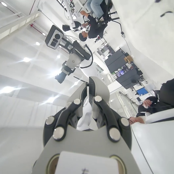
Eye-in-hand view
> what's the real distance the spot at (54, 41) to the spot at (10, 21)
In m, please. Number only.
6.99
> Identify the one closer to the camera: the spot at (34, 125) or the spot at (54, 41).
spot at (54, 41)
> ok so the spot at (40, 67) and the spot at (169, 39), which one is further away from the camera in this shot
spot at (40, 67)
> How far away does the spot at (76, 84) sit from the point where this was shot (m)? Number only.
5.62
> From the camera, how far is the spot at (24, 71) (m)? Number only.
4.15
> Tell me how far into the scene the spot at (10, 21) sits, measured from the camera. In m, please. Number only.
4.07
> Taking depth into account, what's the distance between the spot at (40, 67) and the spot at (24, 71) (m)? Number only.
0.82
